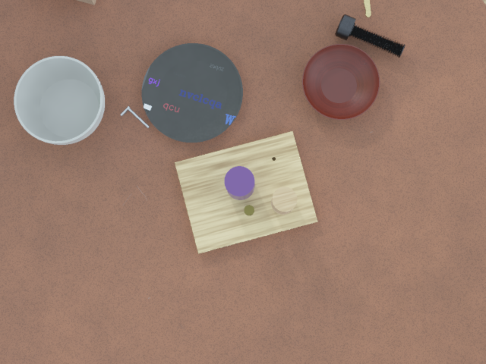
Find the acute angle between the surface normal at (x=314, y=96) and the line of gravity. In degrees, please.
40

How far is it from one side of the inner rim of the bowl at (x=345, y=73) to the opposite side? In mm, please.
99

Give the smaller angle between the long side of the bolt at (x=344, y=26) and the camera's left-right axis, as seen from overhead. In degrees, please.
24

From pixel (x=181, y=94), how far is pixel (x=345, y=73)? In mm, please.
219

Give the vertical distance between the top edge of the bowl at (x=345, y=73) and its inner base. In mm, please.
23

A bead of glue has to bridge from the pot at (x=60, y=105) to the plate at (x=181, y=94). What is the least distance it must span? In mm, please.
49

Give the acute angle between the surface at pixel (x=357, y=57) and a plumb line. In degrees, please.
47

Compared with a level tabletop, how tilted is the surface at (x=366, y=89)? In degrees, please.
38

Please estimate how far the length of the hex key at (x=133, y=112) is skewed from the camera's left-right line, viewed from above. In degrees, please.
43

